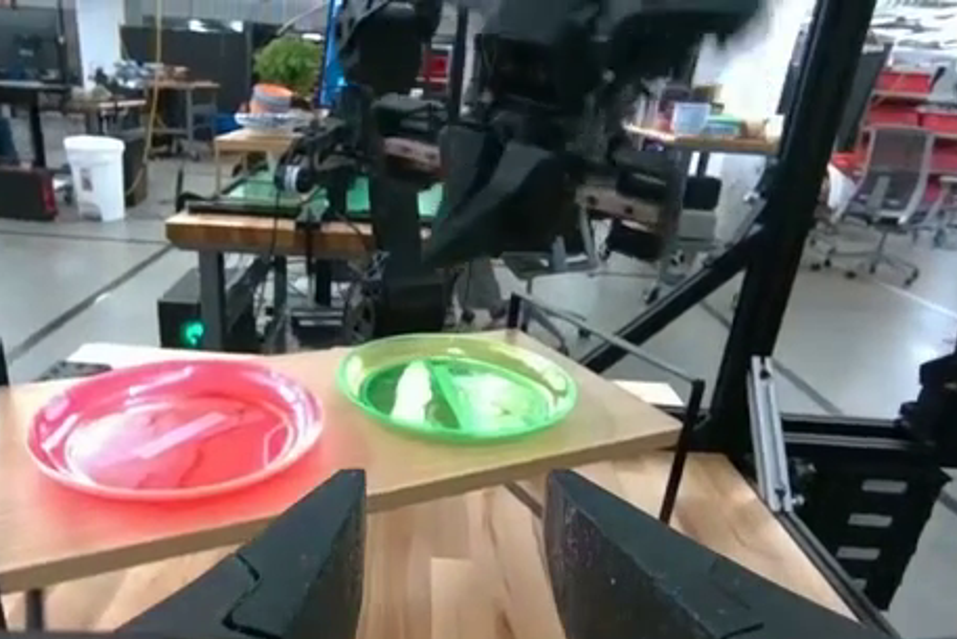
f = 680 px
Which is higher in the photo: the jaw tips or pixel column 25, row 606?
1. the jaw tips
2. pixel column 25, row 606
1
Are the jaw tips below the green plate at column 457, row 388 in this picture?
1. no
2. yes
2
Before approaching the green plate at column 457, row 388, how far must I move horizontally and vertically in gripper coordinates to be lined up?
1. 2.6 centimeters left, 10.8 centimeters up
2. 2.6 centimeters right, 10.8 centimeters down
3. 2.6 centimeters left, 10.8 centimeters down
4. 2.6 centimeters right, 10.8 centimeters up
2
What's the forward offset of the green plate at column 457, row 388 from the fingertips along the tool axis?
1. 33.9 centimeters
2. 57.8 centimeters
1
